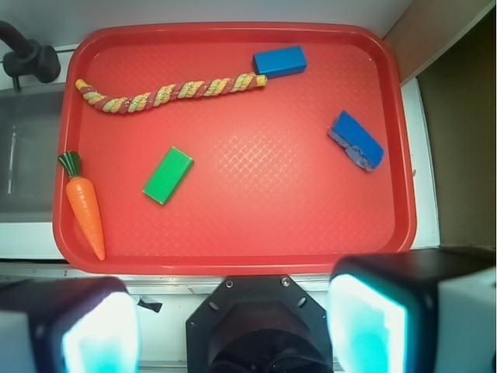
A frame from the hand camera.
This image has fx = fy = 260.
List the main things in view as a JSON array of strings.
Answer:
["red tray", "carrot", "twisted rope-like object", "green block", "blue block", "blue object with a greyish edge", "grey sink", "black faucet"]
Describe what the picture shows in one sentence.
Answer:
A red tray next to a grey sink holds a carrot, a twisted red and yellow rope-like object, a green block and two blue objects.
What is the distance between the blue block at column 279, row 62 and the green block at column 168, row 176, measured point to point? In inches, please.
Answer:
Approximately 7.6 inches.
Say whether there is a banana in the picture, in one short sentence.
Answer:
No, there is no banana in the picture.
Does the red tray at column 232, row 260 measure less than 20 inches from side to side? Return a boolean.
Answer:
True
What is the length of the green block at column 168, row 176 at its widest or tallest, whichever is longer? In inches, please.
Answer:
Approximately 2.4 inches.
